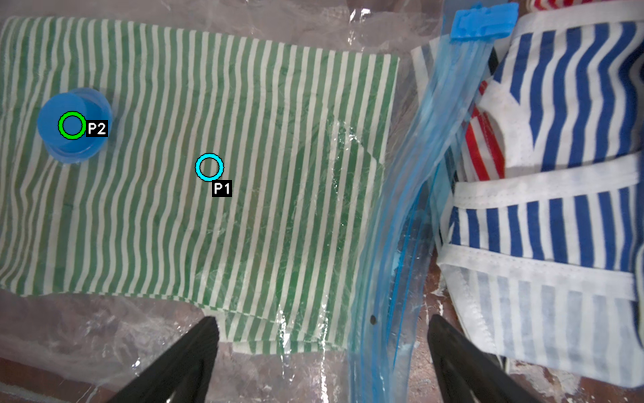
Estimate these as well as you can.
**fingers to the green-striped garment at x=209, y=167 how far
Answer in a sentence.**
The distance from the fingertips to the green-striped garment at x=209, y=167 is 13.3 centimetres.

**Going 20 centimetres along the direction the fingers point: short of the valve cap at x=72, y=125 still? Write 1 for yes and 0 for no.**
0

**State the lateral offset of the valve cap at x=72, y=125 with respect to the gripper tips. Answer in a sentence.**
The side-to-side move that centers the gripper on the valve cap at x=72, y=125 is 17.0 centimetres to the left.

